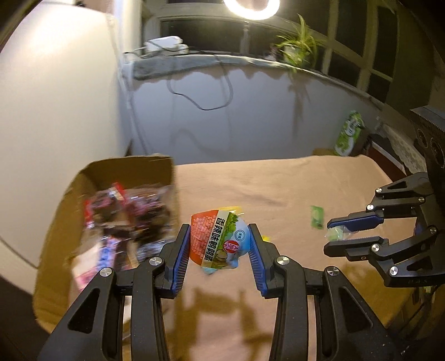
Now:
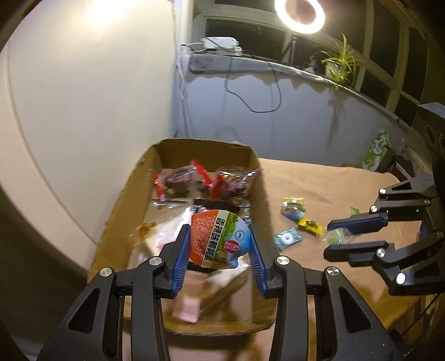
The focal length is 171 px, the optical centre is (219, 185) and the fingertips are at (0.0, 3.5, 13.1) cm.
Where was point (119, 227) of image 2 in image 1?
[54, 256]
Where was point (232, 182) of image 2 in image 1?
[143, 203]
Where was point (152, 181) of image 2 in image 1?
[84, 207]
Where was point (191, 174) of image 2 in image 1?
[113, 197]
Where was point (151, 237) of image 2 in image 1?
[77, 266]
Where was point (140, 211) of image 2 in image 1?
[74, 239]
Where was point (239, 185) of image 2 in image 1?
[150, 206]
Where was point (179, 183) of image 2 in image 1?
[100, 208]
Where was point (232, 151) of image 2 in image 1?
[151, 165]
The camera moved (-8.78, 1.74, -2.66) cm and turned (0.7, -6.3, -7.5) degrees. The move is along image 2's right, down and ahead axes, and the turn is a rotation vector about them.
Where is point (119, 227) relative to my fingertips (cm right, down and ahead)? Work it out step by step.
Match in image 1: (54, 256)
Lens distortion: too large to triangulate
Estimated depth: about 16.8 cm
Right of the camera: about -11.5 cm
Down from the camera: about 4.9 cm
From the fingertips = (right, down, depth) - fingertips = (-11.5, 4.9, 16.8) - (0.0, 3.5, 13.1) = (-11.5, 1.4, 3.7) cm
Would the fingertips close on that exact spot? no
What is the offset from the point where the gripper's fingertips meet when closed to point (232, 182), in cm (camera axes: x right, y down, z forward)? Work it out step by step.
Match in image 1: (143, 203)
Lens distortion: too large to triangulate
Estimated depth: about 21.7 cm
Right of the camera = (x - centre x) * depth / focal length = (232 - 219) * 21.7 / 171 = 1.6 cm
Down from the camera = (y - centre y) * depth / focal length = (182 - 185) * 21.7 / 171 = -0.4 cm
From the fingertips = (right, down, depth) - fingertips = (1.6, -0.4, 21.7) - (0.0, 3.5, 13.1) = (1.6, -3.9, 8.6) cm
Would the fingertips close on that exact spot? no
